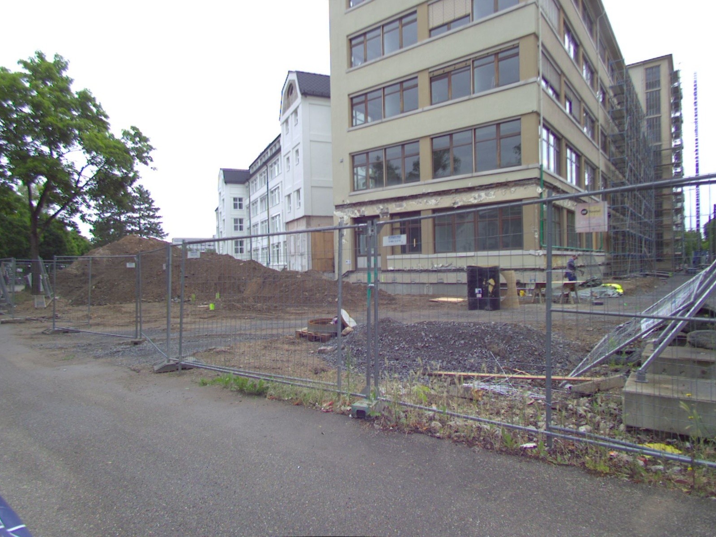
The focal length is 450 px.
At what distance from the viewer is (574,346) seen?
780 centimetres

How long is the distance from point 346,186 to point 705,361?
25.9 metres

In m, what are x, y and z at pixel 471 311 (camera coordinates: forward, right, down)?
(15.33, 3.82, 1.41)

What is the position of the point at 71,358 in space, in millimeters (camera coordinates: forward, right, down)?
(7997, -5295, 1614)

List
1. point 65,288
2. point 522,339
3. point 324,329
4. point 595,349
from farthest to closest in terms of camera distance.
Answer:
point 65,288
point 324,329
point 595,349
point 522,339

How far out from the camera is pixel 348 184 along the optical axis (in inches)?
1174

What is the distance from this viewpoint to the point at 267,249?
69479mm

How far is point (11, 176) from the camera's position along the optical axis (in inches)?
734

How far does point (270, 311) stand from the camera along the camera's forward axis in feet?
53.5

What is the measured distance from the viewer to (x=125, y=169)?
20.6m

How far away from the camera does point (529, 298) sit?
18901 mm

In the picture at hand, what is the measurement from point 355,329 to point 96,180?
16.5 m

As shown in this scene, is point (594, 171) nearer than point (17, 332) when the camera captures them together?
No

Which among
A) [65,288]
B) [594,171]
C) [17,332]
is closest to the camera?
[17,332]

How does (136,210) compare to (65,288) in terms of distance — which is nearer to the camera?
(65,288)

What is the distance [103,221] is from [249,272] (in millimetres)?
65345

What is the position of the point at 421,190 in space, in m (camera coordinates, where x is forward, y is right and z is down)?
(26.56, 3.72, -4.47)

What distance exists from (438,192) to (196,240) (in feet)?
69.3

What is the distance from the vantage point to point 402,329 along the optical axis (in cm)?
776

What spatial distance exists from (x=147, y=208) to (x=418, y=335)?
79526 millimetres

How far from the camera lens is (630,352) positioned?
6460 mm

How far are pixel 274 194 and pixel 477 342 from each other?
200 ft

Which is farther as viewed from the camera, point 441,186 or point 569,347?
point 441,186
